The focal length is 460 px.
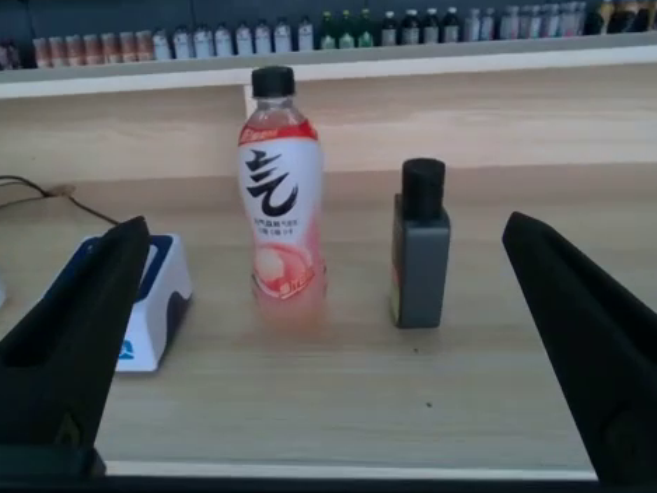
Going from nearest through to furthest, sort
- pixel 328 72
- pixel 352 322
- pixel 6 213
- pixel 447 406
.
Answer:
pixel 447 406 < pixel 352 322 < pixel 328 72 < pixel 6 213

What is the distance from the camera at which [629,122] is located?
0.656 m

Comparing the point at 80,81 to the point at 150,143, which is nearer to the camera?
the point at 80,81

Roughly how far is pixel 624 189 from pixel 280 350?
0.522 m

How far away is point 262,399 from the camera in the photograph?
324 mm

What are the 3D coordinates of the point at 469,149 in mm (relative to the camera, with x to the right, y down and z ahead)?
(202, -140, 672)

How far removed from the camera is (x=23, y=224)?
57.5cm

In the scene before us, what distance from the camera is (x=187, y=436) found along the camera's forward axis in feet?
0.978

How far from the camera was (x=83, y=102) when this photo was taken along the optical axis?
62.7 cm

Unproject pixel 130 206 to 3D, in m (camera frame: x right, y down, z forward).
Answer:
(-0.273, -0.055, 0.616)

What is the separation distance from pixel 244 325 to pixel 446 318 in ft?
0.570

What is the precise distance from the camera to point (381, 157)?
2.208 ft

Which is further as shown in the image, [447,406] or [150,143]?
[150,143]

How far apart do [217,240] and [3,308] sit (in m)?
0.224

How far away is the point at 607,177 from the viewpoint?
65.8cm

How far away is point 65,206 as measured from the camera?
0.620 m

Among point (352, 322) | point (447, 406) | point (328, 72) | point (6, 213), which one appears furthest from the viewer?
point (6, 213)

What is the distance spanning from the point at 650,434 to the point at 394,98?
598mm

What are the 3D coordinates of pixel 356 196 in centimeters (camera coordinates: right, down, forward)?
(3.6, -6.7, 61.7)

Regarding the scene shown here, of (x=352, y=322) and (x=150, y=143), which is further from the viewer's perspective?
(x=150, y=143)

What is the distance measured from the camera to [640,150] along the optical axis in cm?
68.0

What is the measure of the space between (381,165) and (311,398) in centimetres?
43.0

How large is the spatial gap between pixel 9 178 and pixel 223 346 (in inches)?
21.57
